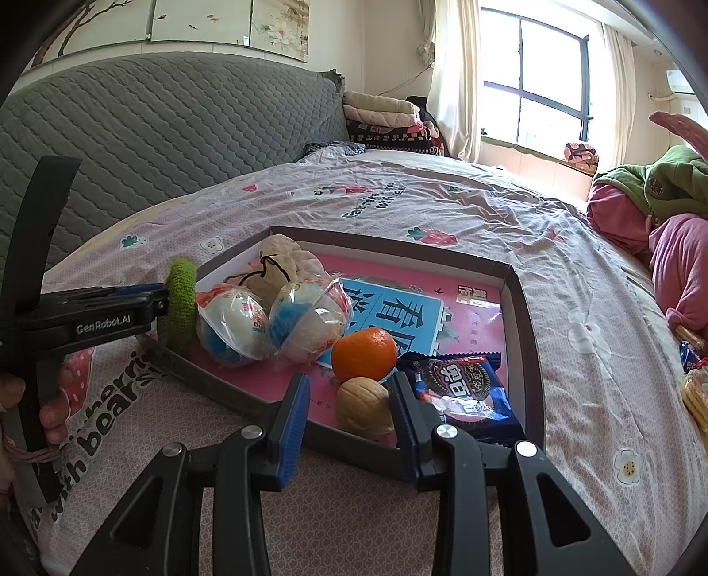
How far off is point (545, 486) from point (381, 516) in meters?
0.083

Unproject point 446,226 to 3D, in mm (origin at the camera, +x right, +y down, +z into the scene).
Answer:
(156, -137, 411)

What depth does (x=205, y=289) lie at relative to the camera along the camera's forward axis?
256 millimetres

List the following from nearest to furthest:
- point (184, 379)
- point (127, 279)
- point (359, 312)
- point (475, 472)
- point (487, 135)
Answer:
point (475, 472)
point (184, 379)
point (359, 312)
point (127, 279)
point (487, 135)

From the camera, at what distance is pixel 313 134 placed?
122.0cm

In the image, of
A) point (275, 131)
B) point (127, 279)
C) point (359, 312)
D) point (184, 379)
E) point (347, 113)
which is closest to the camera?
point (184, 379)

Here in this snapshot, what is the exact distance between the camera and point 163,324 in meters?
0.153

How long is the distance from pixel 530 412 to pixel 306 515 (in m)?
0.131

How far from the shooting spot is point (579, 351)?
18.4 centimetres

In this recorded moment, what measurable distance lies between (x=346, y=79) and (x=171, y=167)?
1997mm

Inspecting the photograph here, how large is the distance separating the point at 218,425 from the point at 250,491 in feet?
0.355

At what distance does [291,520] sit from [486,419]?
0.348 feet

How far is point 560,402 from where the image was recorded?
14.7 cm

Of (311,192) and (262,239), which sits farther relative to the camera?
(311,192)

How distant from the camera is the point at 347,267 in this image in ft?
0.968

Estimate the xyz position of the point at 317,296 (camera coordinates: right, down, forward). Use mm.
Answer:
(-20, -8, 160)

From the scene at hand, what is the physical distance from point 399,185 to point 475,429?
1.989 feet

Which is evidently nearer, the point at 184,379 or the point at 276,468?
the point at 276,468

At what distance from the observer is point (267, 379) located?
0.560 feet

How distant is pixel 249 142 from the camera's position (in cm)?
86.4

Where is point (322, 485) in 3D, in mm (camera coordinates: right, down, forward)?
(-15, 88, 116)

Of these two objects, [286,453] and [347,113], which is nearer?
[286,453]

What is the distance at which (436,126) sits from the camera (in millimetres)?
1903
